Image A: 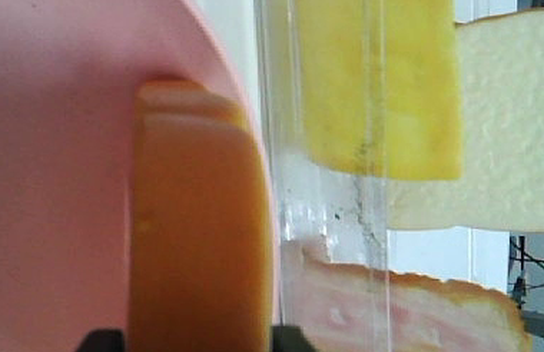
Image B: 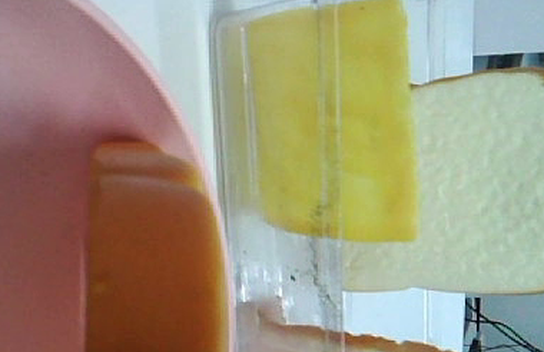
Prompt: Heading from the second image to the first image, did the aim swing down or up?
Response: down

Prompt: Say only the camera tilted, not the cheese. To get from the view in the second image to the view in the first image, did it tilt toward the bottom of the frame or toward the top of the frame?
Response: toward the bottom of the frame

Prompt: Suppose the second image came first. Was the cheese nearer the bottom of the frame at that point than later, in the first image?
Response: yes

